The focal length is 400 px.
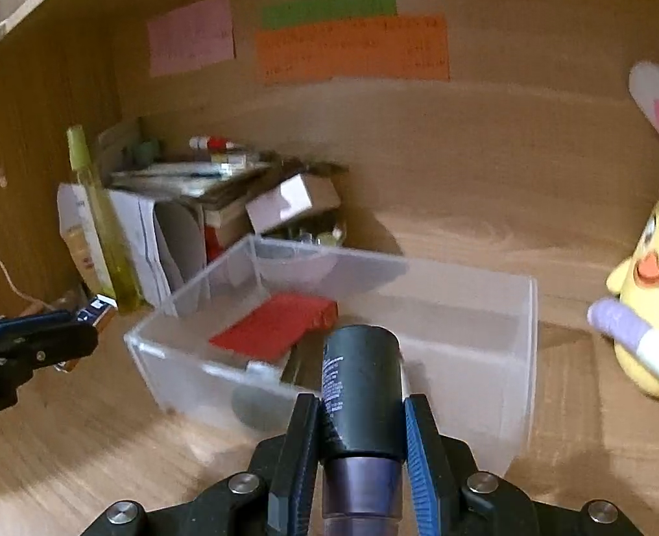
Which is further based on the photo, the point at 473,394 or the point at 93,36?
the point at 93,36

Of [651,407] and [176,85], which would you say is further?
[176,85]

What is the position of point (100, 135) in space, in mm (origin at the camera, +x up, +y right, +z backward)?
(173, -289, -426)

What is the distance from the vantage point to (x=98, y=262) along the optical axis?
0.39 meters

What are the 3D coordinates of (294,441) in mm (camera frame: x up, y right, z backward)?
(-42, -9, -90)

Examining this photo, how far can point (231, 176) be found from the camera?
1.196 ft

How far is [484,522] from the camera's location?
0.06 metres

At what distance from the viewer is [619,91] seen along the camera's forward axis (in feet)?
0.85

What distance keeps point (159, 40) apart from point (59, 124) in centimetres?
17.6

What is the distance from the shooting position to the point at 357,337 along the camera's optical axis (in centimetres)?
12.5

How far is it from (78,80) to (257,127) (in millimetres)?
297

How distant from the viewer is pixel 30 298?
1.411 feet

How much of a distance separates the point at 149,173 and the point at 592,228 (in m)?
0.47

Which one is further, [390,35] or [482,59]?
[390,35]

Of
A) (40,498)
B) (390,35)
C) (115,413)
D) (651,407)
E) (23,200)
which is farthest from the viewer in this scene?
(23,200)

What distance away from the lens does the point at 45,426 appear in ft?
0.90

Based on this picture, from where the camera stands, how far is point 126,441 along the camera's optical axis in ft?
0.86

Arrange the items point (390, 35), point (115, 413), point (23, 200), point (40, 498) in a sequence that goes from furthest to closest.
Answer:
point (23, 200) > point (390, 35) > point (115, 413) > point (40, 498)

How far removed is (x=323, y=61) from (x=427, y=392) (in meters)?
0.33

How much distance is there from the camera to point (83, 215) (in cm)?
36.5

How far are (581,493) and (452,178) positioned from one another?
301mm

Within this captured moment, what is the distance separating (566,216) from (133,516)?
398 mm

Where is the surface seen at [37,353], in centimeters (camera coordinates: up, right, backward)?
(-3.6, -14.0, -15.0)
